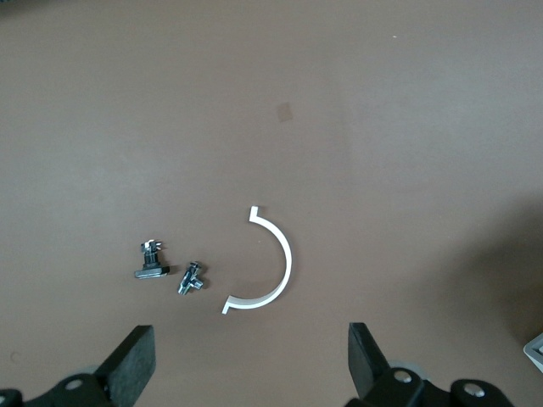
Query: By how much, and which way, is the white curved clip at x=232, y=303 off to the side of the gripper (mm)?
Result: 63 millimeters left
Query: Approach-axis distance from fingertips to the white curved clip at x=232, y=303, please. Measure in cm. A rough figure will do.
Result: 40 centimeters
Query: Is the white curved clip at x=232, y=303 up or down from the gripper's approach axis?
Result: down
